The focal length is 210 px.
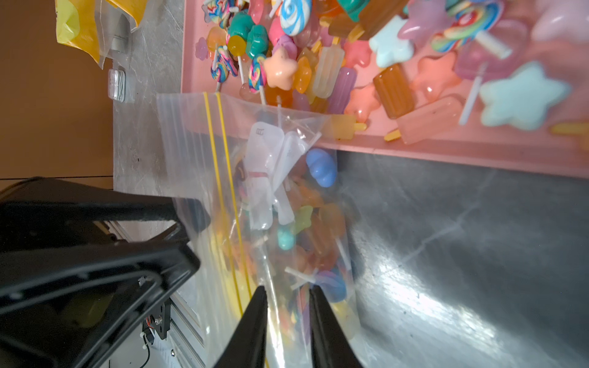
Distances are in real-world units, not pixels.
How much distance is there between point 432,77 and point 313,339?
128mm

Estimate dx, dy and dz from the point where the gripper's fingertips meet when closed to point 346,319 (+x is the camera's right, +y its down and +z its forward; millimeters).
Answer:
(38, 35, 40)

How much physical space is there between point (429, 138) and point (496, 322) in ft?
0.290

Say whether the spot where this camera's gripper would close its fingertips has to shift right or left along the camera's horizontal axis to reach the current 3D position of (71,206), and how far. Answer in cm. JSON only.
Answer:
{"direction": "left", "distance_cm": 10.2}

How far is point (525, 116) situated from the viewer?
0.258ft

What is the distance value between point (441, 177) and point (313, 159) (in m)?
0.069

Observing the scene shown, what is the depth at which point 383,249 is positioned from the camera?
0.129 meters

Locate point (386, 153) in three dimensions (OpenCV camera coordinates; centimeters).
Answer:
(5.3, -1.3, 11.2)

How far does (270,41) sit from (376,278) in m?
0.181

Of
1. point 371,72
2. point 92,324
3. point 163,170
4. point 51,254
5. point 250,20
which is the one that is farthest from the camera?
point 163,170

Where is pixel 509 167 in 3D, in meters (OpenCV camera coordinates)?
(0.090, -0.005, 0.083)

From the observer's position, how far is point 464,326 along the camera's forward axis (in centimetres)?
10.6

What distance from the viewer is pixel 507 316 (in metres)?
0.096

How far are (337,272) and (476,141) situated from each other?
0.326ft

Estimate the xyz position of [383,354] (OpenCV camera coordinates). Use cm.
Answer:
(6.1, 10.4, 13.2)

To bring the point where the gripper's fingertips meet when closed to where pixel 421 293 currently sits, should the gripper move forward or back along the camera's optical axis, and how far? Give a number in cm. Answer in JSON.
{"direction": "forward", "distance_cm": 2.2}

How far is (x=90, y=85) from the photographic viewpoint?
0.498m

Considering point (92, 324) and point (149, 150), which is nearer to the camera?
point (92, 324)

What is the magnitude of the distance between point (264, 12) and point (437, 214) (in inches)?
7.20

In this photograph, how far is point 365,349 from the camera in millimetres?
139

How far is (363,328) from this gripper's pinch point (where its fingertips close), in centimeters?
8.0

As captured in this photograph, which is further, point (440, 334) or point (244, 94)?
point (244, 94)

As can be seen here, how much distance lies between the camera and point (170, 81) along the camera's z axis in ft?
1.007

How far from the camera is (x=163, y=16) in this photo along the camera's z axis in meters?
0.312

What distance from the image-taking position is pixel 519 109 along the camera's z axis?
7.9cm

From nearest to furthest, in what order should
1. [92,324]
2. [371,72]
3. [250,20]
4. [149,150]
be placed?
1. [92,324]
2. [371,72]
3. [250,20]
4. [149,150]

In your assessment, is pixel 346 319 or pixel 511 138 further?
pixel 346 319
